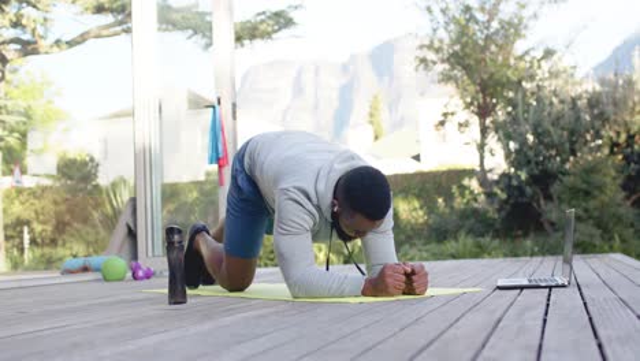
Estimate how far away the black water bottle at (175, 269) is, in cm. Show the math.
Edge pixels: (174, 225), (177, 304)
Actual span: about 28.4 cm
Span in the image = sqrt((177 - 174)^2 + (304 - 225)^2) = 79 px
Focal length: about 890 px
Distance from the camera = focal length * actual span / span in the image = 890 * 28.4 / 79 = 319.9 cm
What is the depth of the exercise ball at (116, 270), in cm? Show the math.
Edge pixels: (100, 269), (128, 269)
Actual span: about 18.3 cm
Span in the image = 128 - 100 = 28 px
Distance from the camera = focal length * actual span / span in the image = 890 * 18.3 / 28 = 581.7 cm
